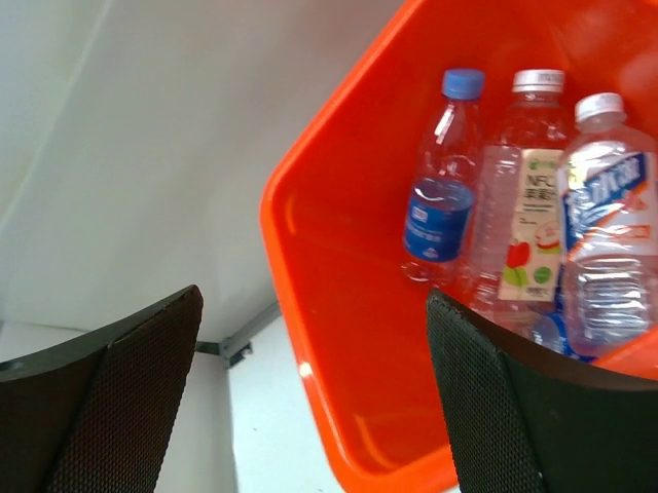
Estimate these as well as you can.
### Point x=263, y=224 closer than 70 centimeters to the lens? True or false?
True

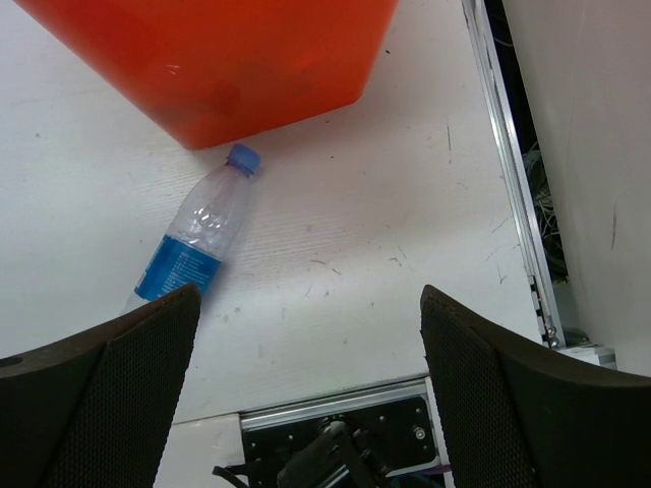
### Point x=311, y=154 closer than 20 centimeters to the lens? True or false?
False

